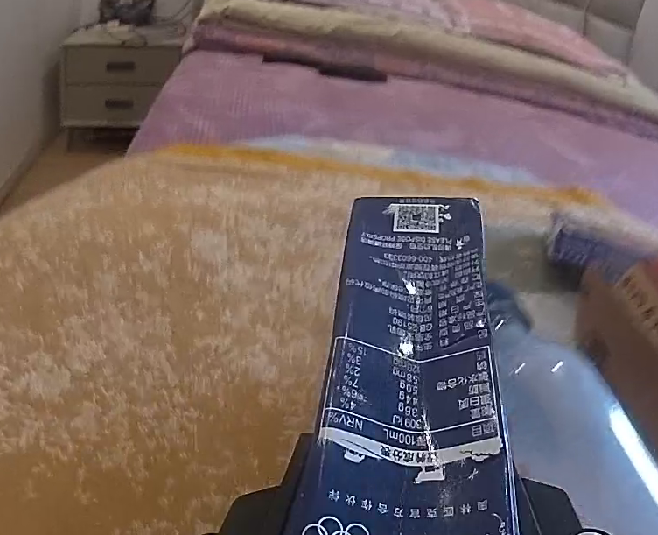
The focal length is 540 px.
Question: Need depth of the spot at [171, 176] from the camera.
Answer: 317 millimeters

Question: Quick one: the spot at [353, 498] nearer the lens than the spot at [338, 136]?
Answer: yes

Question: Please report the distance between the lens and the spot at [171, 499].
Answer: 160 millimeters

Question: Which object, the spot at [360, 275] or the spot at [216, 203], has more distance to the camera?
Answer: the spot at [216, 203]

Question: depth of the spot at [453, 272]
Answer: 125 millimeters

